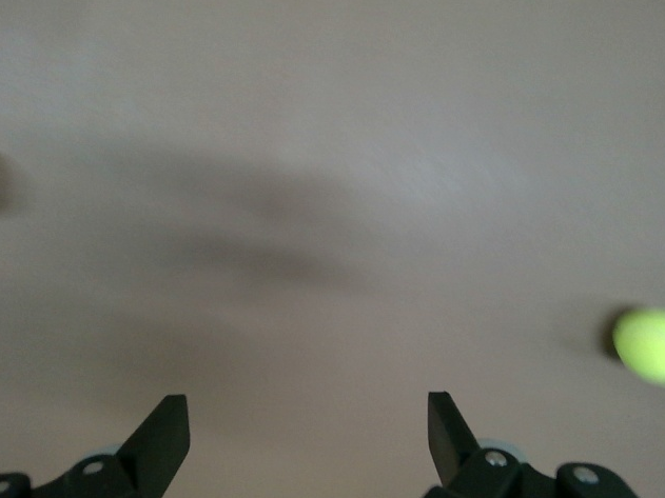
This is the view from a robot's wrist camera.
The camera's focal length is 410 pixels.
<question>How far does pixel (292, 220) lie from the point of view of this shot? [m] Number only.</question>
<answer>0.410</answer>
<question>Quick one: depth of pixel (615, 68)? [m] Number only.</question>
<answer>0.365</answer>
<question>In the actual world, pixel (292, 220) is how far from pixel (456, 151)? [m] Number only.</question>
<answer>0.173</answer>
